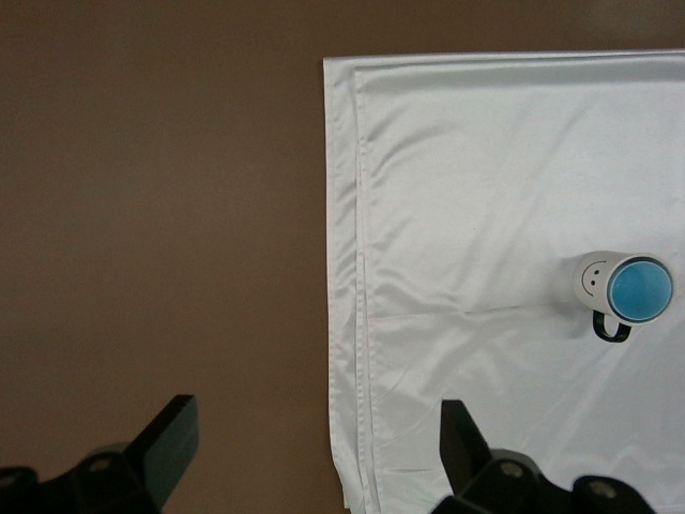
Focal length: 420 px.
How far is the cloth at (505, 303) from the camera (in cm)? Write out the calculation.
Physical size ~ 58.1 cm
Opposite edges: (504, 55), (507, 448)
Apparent size = sqrt((507 - 504)**2 + (448 - 55)**2) = 393 px
Depth = focal length * physical size / apparent size = 420 * 58.1 / 393 = 62.1 cm
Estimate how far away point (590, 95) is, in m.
0.581
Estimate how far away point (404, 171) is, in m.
0.593
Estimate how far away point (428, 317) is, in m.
0.616
